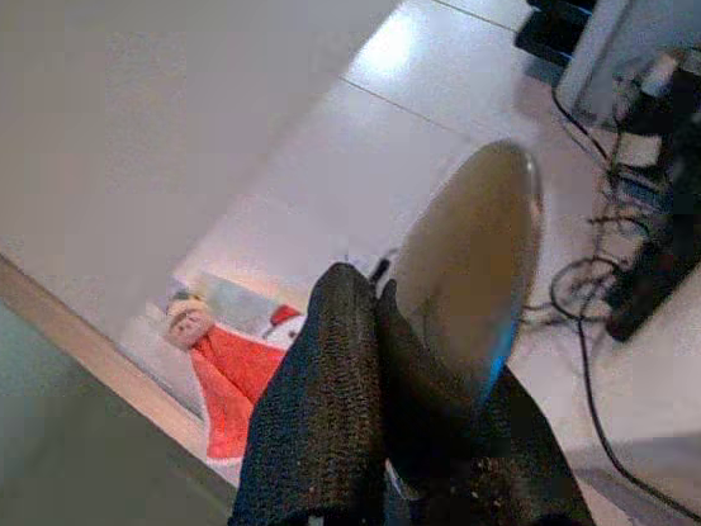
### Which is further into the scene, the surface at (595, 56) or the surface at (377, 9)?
the surface at (377, 9)

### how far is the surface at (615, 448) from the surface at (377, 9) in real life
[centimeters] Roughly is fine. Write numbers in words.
ninety-one centimetres

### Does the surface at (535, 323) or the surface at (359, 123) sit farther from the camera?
the surface at (359, 123)

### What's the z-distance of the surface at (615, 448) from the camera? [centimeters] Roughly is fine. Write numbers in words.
fifty-two centimetres

